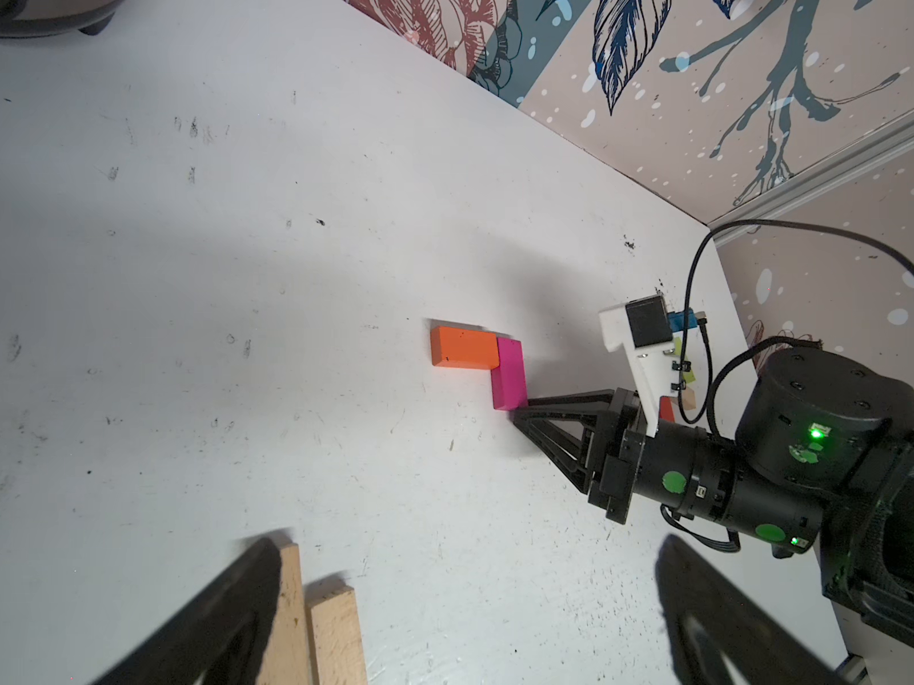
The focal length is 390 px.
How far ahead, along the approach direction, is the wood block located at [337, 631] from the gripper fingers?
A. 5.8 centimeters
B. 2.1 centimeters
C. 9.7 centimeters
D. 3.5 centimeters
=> A
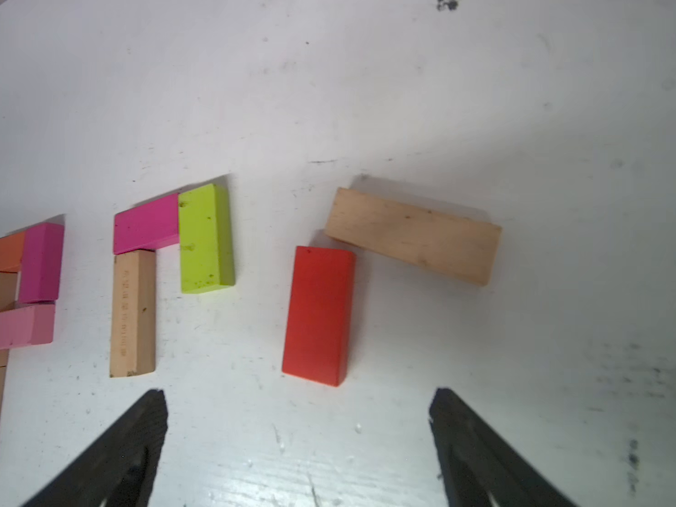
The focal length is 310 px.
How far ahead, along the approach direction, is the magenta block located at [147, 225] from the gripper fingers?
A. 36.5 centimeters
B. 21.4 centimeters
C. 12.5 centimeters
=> C
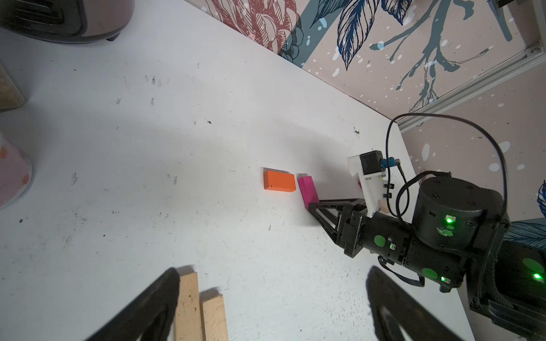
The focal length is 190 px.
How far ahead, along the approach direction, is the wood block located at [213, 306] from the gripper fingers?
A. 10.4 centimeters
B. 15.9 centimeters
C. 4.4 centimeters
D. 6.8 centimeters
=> D
